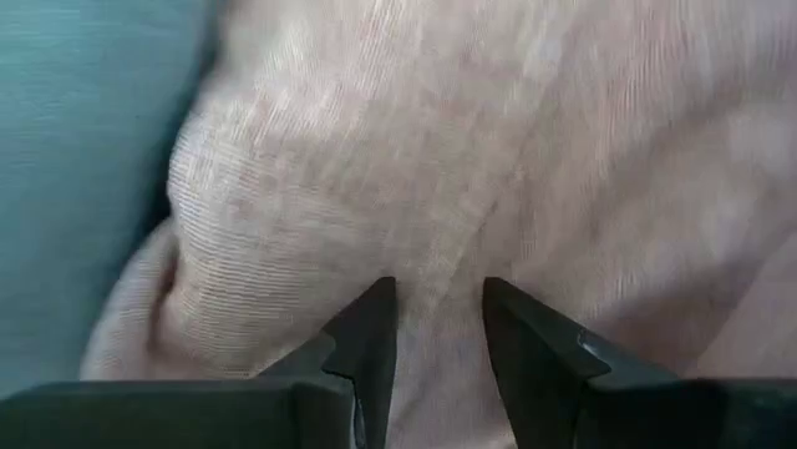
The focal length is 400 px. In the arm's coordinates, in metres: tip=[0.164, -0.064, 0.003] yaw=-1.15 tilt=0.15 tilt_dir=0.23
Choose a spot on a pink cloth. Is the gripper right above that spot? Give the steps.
Pink cloth: pixel (436, 306)
Where the gripper would land: (439, 298)
Gap right in the image ~ -0.001 m
Gap up in the image ~ -0.002 m
Image right, in the arm's axes = (cos(yaw), sin(yaw)) = (cos(-1.15), sin(-1.15)) = (0.408, -0.913)
Image up, in the arm's axes = (-sin(yaw), cos(yaw)) = (0.913, 0.408)
Move = gap right * image right + gap up * image up = -0.001 * (0.408, -0.913) + (-0.002) * (0.913, 0.408) = (-0.002, 0.000) m
New position = tip + move = (0.164, -0.064) + (-0.002, 0.000) = (0.162, -0.064) m
Distance to move = sqrt((-0.002)**2 + 0.000**2) = 0.002 m
Lined up (within 0.02 m)? 0.002 < 0.02, so yes
